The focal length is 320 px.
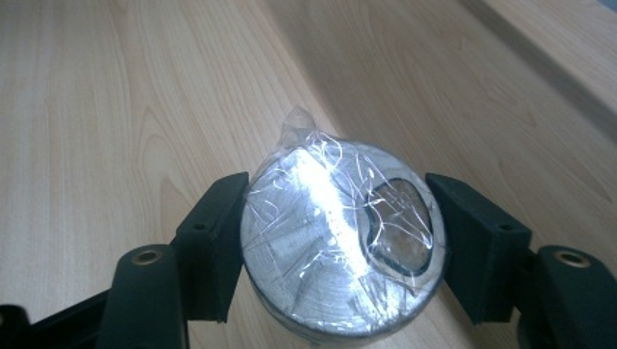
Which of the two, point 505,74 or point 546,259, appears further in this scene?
point 505,74

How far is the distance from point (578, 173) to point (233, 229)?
319 mm

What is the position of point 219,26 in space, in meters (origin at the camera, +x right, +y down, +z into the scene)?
(-0.113, -0.187, 0.398)

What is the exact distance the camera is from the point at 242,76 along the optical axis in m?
0.348

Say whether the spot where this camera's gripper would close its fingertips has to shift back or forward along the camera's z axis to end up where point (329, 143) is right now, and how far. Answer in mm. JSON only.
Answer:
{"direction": "back", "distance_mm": 21}

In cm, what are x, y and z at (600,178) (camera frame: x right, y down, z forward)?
(25.1, 0.3, 27.1)

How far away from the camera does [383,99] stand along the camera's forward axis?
32.5 centimetres

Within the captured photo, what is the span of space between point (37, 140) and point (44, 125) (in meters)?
0.018

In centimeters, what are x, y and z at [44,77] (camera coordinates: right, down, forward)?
(-29.7, -10.9, 35.3)

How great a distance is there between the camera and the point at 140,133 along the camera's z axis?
30.7cm

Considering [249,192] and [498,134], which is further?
[498,134]

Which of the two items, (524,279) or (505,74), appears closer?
(524,279)

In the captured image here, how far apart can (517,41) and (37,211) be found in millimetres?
523

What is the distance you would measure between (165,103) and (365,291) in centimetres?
31.6

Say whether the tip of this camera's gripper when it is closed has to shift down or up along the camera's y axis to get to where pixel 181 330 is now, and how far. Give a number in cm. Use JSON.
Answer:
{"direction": "down", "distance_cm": 1.8}

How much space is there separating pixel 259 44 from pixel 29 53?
27.5 cm

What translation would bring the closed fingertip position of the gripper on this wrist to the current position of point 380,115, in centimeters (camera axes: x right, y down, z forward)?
(6.3, -6.5, 20.1)

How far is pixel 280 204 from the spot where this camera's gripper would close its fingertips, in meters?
0.032

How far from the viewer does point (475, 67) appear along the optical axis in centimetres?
35.0

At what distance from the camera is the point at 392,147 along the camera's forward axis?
29.2cm

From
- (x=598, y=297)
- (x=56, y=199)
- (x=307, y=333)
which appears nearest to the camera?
(x=598, y=297)

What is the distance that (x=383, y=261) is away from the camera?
0.257 ft

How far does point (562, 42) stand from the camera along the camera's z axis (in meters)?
0.369

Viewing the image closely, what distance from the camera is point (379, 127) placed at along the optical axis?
12.01 inches

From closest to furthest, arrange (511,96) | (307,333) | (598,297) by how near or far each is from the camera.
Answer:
(598,297)
(307,333)
(511,96)

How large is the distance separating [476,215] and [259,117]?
0.265 meters

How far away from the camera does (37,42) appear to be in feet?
1.268
